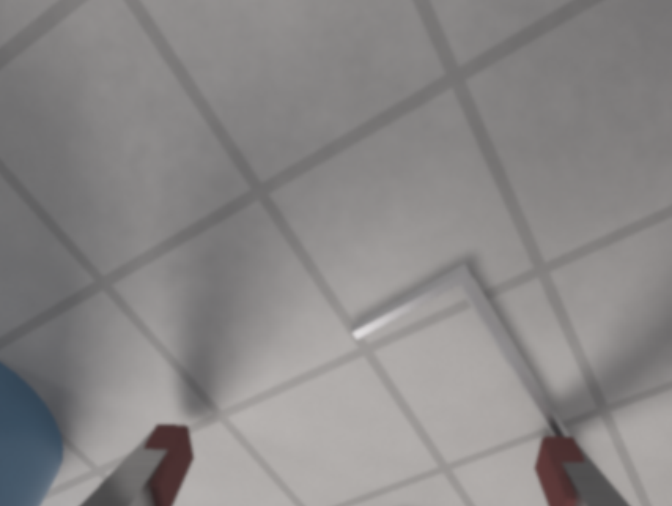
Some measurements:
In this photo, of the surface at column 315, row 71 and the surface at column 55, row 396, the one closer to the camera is the surface at column 315, row 71.
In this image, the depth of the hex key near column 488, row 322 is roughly 9.9 centimetres.
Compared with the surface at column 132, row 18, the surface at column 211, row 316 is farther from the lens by 2.1 centimetres.
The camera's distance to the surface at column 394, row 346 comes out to 10.7 centimetres.
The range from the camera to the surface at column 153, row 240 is 10.3 centimetres.
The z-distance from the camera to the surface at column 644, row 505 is 11.9 centimetres.
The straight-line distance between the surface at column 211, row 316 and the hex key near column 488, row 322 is 5.9 centimetres.
